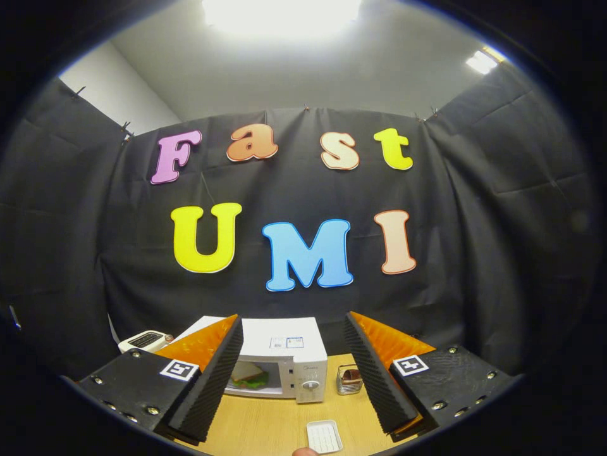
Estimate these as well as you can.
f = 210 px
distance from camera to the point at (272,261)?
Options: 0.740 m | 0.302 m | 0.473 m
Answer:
0.740 m
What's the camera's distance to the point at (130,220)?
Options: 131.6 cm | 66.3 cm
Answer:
66.3 cm
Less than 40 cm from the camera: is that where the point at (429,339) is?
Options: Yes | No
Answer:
No
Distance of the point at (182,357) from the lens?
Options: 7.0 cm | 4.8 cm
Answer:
7.0 cm
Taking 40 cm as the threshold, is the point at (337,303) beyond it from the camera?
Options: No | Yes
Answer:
Yes
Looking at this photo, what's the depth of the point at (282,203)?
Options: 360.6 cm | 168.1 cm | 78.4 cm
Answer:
78.4 cm
